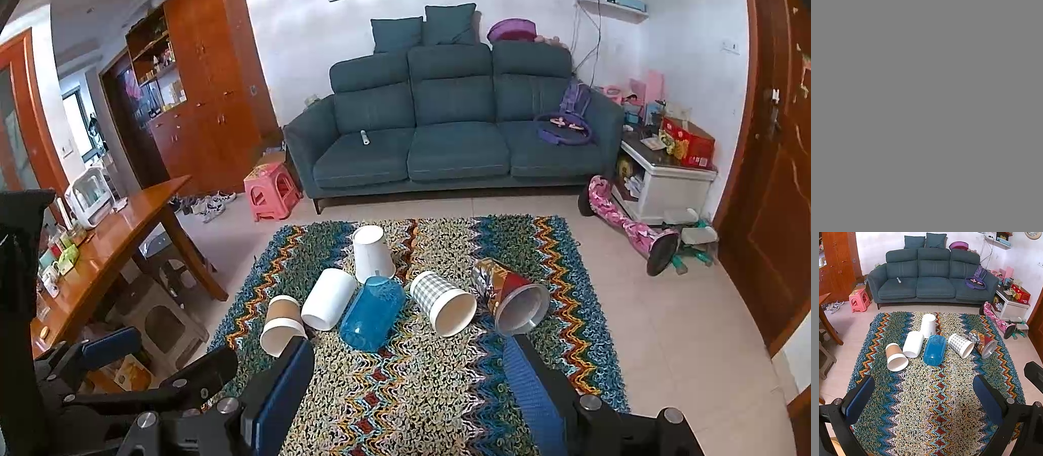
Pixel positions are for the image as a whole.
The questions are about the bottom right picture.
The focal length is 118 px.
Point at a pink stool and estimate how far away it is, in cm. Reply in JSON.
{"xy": [859, 300], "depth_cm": 168.5}
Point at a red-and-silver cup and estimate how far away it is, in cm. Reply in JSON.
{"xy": [983, 344], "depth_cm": 39.3}
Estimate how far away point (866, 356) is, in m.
0.432
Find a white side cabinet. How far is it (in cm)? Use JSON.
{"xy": [1012, 304], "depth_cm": 133.4}
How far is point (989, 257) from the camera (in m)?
1.645
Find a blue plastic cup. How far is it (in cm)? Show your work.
Pixel: (934, 349)
Endpoints: (931, 365), (937, 334)
Span in the image = sqrt((937 - 931)^2 + (365 - 334)^2) = 32 px
Actual span: about 11.5 cm
Depth = focal length * actual span / span in the image = 118 * 11.5 / 32 = 42.4 cm
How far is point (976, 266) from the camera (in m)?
1.700
